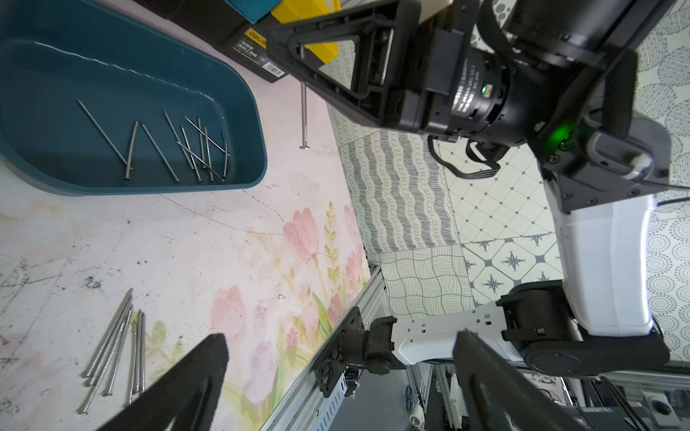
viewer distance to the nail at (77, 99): 243 mm
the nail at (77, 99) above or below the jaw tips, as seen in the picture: Above
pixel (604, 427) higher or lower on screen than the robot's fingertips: Lower
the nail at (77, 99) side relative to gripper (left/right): Left
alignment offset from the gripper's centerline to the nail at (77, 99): Left 264 mm, up 71 mm
